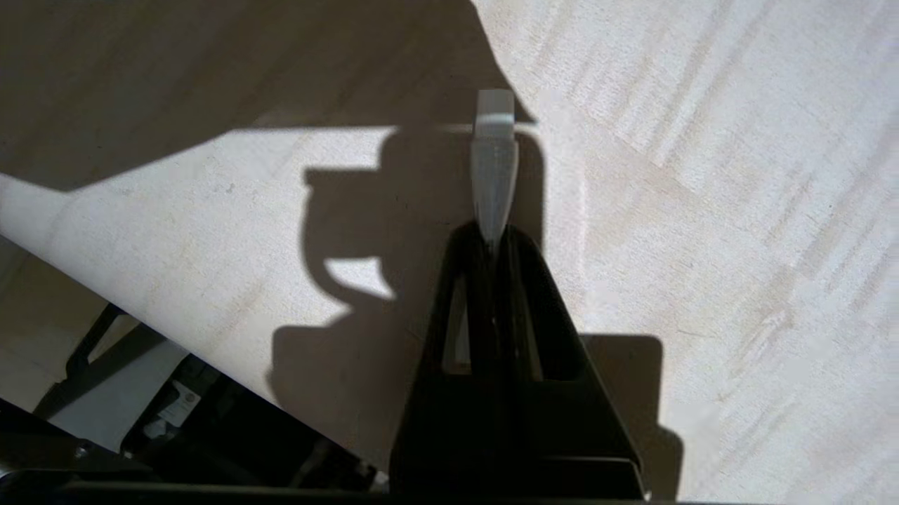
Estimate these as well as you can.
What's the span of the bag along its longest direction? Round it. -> 4 cm
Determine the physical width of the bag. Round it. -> 1 cm
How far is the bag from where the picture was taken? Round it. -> 11 cm
